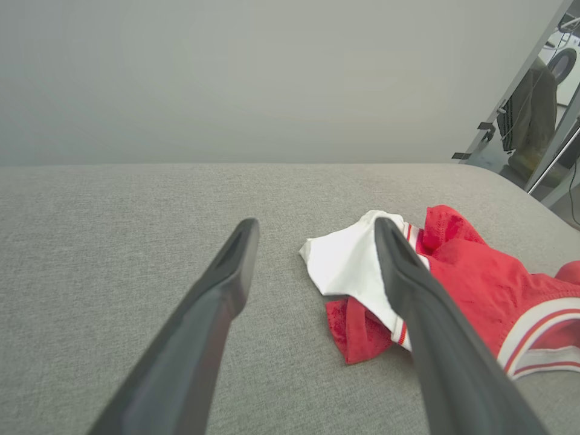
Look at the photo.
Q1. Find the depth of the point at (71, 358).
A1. Close to 17.6 centimeters.

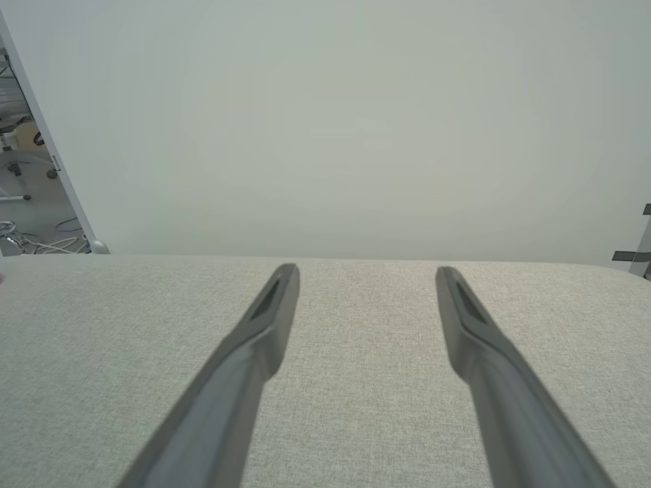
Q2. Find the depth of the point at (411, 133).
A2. Close to 56.7 centimeters.

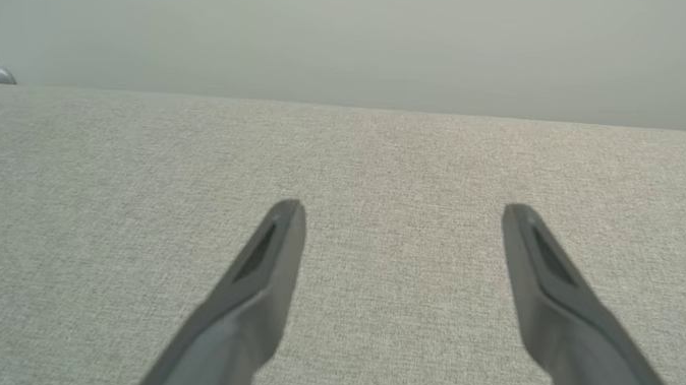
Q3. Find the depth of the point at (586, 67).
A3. Close to 57.4 centimeters.

